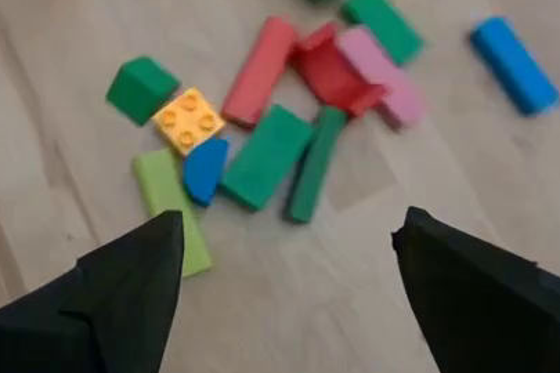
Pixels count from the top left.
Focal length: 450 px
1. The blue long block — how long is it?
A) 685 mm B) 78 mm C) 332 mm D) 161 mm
B
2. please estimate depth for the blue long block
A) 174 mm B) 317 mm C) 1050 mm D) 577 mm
B
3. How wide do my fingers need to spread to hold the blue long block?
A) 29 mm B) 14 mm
A
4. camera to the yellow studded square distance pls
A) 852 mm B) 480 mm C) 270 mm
C
